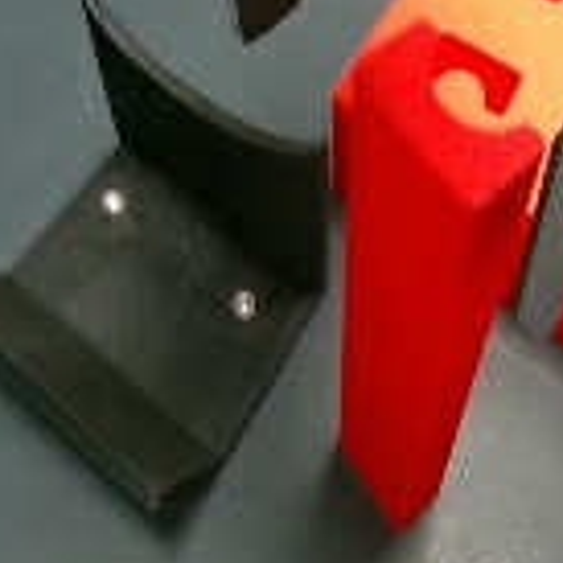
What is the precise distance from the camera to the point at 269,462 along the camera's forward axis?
0.26m

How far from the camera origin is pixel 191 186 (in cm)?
30.4

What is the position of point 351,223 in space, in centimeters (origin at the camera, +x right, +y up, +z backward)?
(1.8, 1.1, -16.5)

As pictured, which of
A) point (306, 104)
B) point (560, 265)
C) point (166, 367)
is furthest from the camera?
point (306, 104)

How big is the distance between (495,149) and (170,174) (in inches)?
8.20

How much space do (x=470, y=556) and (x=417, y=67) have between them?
0.523ft

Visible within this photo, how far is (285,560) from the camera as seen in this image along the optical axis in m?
0.24

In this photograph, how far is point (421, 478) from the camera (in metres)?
0.21

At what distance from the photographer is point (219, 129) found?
0.856 feet

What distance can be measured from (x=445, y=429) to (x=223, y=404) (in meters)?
0.10

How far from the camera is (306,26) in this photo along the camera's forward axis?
0.37 meters

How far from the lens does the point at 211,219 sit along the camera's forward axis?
0.993 ft

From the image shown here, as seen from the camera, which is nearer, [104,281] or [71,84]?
[104,281]

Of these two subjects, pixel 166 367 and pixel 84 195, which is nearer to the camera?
pixel 166 367

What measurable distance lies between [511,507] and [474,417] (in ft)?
0.10

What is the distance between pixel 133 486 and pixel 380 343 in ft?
0.31

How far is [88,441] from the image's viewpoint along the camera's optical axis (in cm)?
23.0

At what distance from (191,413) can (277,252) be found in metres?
0.06

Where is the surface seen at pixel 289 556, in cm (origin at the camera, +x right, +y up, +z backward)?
(0.4, -7.7, -24.3)

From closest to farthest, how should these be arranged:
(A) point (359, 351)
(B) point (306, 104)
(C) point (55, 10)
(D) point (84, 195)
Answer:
(A) point (359, 351)
(D) point (84, 195)
(B) point (306, 104)
(C) point (55, 10)

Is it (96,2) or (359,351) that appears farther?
(96,2)

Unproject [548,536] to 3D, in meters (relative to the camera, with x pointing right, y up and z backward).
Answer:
(0.103, -0.074, -0.239)

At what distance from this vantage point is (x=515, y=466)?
0.25 m
